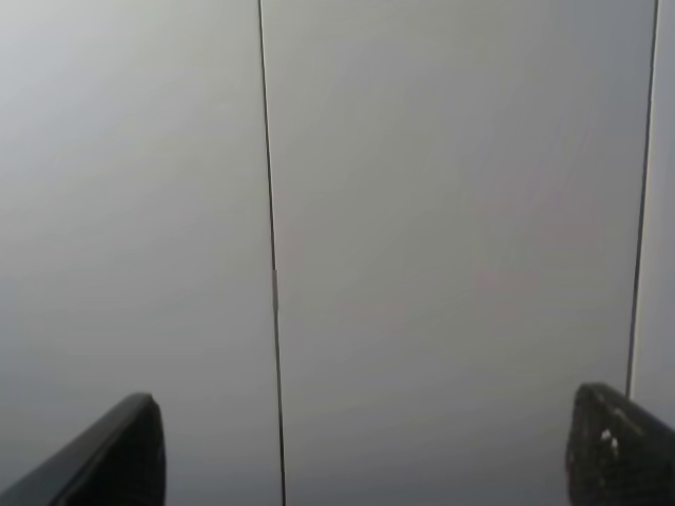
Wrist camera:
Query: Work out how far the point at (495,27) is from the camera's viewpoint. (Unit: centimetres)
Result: Roughly 55.6 cm.
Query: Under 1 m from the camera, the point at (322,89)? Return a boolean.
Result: true
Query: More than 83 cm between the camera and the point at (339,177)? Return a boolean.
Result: false
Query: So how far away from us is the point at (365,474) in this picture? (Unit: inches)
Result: 26.7 in, roughly.
